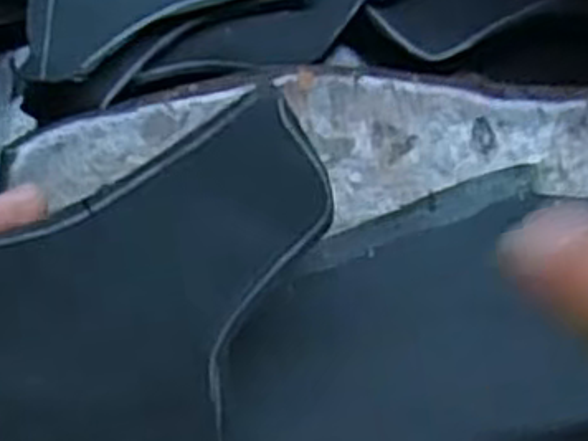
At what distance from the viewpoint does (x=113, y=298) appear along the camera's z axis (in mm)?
262

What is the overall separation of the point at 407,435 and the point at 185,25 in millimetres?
139

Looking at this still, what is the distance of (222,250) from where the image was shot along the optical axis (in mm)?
270

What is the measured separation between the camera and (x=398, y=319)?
0.321 m

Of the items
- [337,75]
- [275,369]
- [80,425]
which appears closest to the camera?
[80,425]

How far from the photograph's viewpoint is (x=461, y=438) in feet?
1.030

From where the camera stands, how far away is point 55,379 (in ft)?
0.844

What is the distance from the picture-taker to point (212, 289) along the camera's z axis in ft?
0.884

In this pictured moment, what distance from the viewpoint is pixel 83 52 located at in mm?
320

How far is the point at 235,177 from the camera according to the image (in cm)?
27.1

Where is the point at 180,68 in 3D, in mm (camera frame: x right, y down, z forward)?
(-35, -47, 340)

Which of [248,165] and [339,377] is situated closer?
[248,165]

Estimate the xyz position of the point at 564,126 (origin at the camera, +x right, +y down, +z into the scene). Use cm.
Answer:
(8.2, -2.8, 34.8)

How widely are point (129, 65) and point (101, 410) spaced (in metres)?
0.116

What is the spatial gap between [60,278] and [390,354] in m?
0.106

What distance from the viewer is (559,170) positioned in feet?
1.128

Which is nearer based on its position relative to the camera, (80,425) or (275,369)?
(80,425)

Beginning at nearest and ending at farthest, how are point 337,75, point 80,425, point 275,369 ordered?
point 80,425, point 275,369, point 337,75

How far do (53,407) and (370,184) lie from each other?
12.4cm

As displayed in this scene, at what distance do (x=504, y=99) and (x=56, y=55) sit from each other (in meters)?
0.137

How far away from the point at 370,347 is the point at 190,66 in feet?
0.337

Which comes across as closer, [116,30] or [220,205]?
[220,205]

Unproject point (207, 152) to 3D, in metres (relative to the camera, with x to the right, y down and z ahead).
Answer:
(-0.021, -0.017, 0.269)
